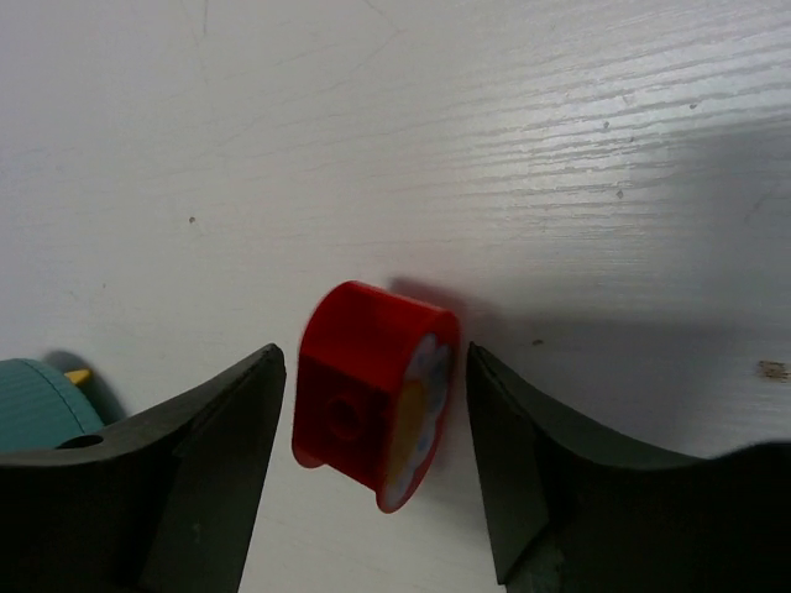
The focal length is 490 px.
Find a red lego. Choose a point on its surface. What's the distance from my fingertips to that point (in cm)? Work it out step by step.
Where the fingertips would meet: at (375, 357), depth ≈ 14.9 cm
Red lego: at (377, 351), depth ≈ 12.0 cm
Ahead = object depth - fingertip depth = 12.0 - 14.9 = -2.9 cm
Right of the fingertips ≈ 0.2 cm
Down from the fingertips ≈ -0.5 cm
Distance = √(ahead² + right² + down²) = √((-2.9)² + 0.2² + (-0.5)²) = 2.9 cm
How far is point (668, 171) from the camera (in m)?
0.115
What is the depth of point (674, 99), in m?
0.112
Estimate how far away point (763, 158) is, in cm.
10.6
